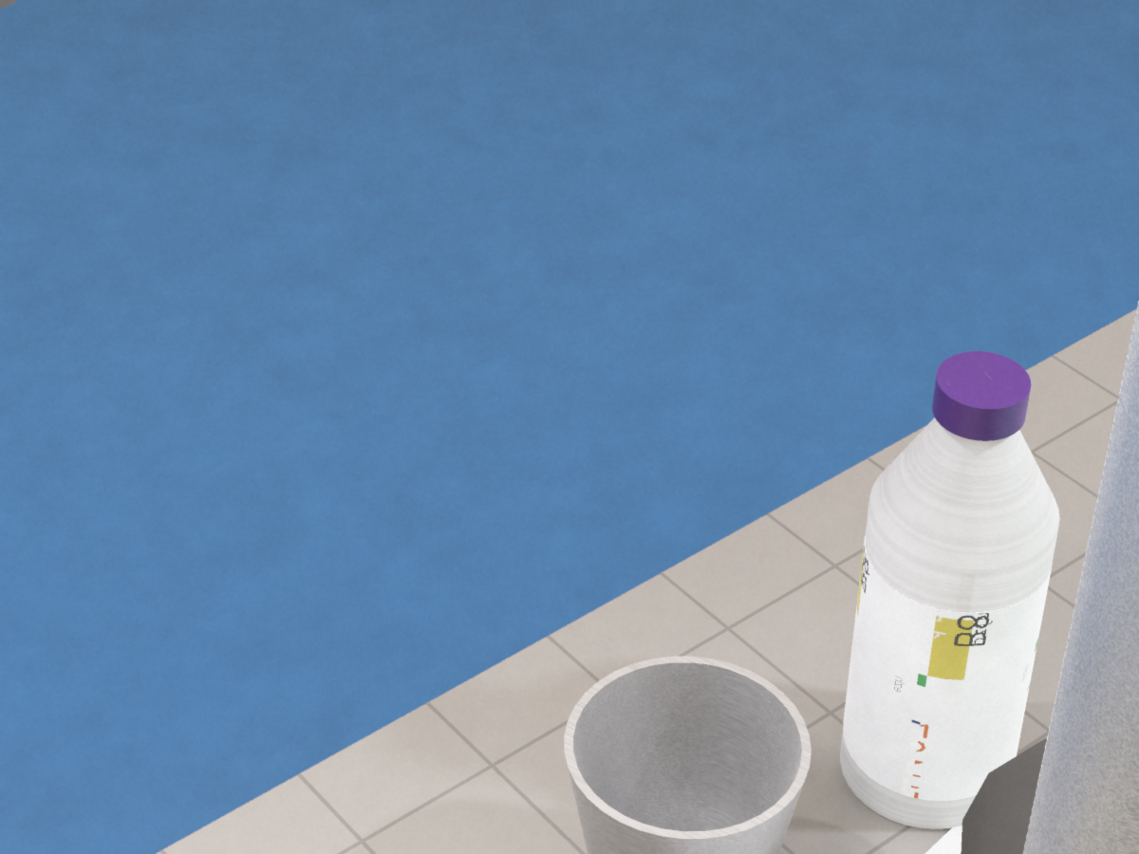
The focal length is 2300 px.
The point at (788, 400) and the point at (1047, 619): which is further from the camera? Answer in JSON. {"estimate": "point at (788, 400)"}
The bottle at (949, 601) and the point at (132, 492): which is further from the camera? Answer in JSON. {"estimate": "point at (132, 492)"}
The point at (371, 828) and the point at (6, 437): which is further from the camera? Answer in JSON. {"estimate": "point at (6, 437)"}
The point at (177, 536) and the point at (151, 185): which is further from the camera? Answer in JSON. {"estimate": "point at (151, 185)"}
